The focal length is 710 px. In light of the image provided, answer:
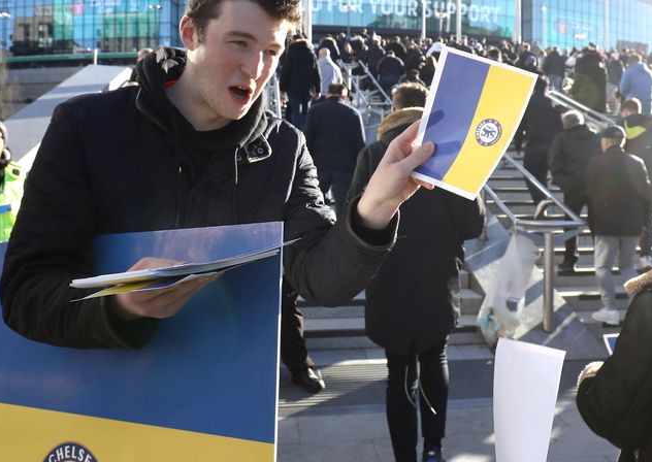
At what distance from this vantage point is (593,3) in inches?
2807

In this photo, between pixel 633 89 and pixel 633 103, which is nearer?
pixel 633 103

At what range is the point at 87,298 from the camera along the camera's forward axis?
121 cm

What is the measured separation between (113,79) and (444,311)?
831 cm

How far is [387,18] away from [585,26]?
72.0ft

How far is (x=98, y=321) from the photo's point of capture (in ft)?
4.17

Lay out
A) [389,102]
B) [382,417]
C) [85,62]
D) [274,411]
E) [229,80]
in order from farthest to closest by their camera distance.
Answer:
[85,62]
[389,102]
[382,417]
[229,80]
[274,411]

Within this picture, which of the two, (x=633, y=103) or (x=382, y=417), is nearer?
(x=382, y=417)

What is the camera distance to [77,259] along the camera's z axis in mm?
1556

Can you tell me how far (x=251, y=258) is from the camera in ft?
3.79

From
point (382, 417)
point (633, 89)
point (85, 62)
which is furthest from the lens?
point (85, 62)

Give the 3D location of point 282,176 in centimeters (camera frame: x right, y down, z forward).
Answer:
(-12, -14, 184)

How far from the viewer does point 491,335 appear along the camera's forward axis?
6.57 meters

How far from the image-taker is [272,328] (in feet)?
4.08

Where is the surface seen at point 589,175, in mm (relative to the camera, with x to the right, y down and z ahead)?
(2620, -553, 7141)

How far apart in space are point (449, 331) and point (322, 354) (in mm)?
2845

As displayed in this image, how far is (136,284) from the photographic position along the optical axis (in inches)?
44.8

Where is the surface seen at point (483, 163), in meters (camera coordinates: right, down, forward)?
(0.29, -0.13, 1.33)

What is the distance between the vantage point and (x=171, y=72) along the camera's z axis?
1.85 metres

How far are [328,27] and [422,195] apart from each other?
61176 mm

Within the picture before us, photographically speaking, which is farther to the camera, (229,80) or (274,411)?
(229,80)

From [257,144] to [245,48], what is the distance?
0.26 metres

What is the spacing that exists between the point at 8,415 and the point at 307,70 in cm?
978
